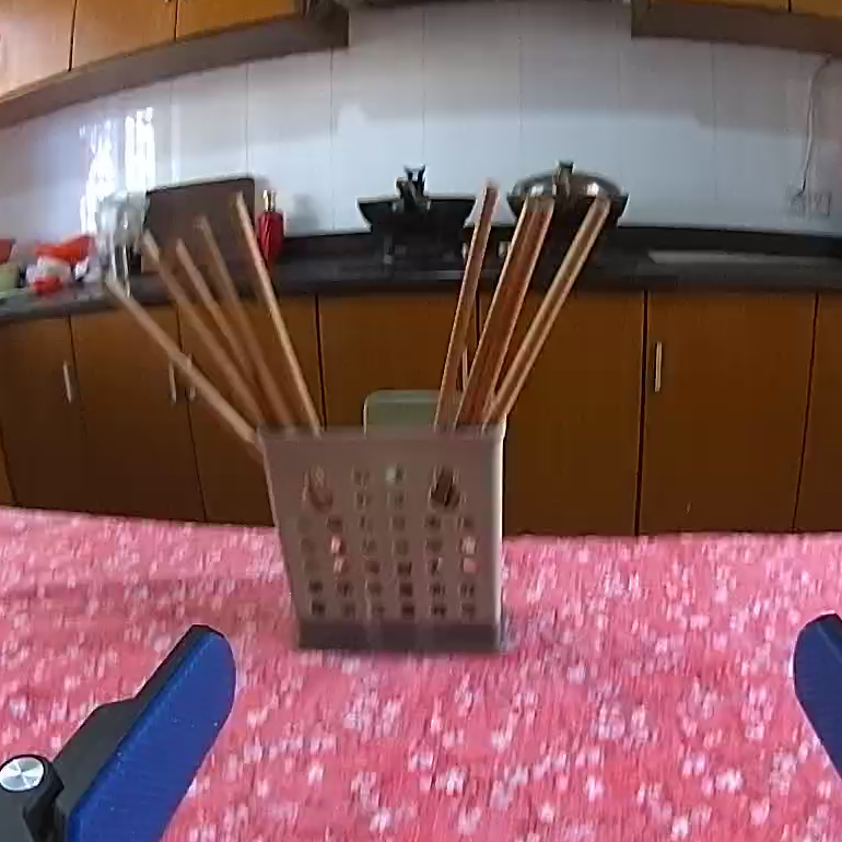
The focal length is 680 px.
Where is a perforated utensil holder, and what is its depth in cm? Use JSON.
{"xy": [386, 518], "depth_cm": 35.8}
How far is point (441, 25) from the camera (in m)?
1.800
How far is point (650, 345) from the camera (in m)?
1.496
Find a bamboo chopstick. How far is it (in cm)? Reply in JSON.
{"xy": [569, 272], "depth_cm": 31.0}
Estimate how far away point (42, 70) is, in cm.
149.9
